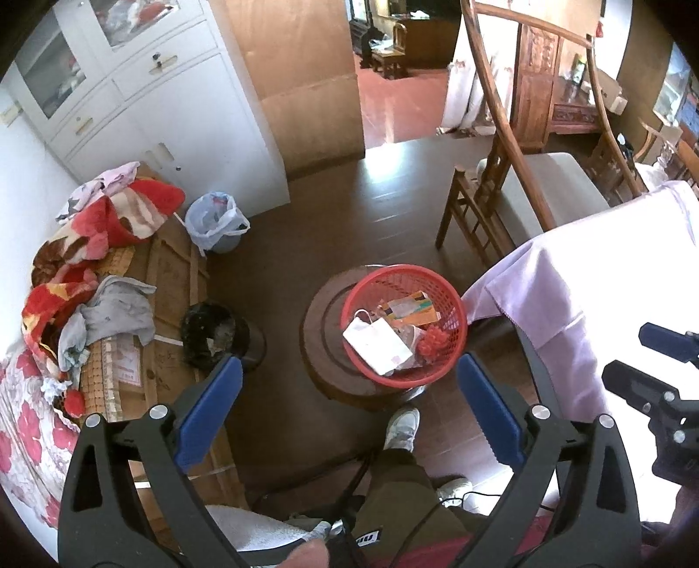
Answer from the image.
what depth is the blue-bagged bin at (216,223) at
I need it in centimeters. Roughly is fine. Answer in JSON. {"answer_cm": 110}
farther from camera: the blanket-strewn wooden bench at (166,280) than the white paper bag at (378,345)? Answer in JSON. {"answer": true}
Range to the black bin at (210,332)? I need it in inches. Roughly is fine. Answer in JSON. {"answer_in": 38}
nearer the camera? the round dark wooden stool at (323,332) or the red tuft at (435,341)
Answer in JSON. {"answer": "red tuft"}
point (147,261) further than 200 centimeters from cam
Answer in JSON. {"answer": false}
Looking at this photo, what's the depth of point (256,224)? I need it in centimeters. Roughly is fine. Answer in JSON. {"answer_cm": 131}
